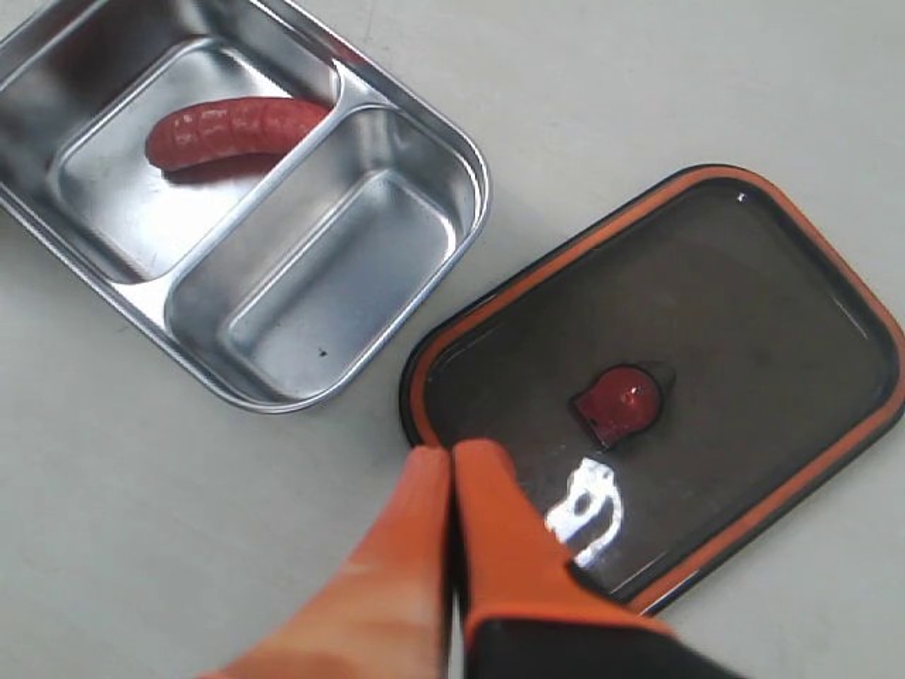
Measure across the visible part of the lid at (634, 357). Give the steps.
True span: about 15.9 cm
Endpoints: (552, 253), (766, 524)
Apparent span = sqrt((766 - 552)^2 + (524 - 253)^2) = 345 px
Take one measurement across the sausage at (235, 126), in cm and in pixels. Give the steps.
True span: about 2.7 cm
Endpoints: (231, 100), (240, 154)
Apparent span = sqrt((240 - 231)^2 + (154 - 100)^2) = 55 px
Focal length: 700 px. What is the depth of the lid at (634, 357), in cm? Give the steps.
Distance from the camera = focal length * true span / apparent span = 700 * 15.9 / 345 = 32.3 cm
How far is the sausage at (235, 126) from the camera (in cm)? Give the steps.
Distance from the camera = focal length * true span / apparent span = 700 * 2.7 / 55 = 34.4 cm
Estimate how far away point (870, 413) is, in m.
0.34
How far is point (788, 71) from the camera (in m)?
0.40
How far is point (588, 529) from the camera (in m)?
0.32
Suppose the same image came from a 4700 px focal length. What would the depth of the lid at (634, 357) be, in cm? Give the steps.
Distance from the camera = focal length * true span / apparent span = 4700 * 15.9 / 345 = 216.6 cm
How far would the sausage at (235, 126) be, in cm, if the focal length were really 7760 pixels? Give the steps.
Distance from the camera = focal length * true span / apparent span = 7760 * 2.7 / 55 = 380.9 cm
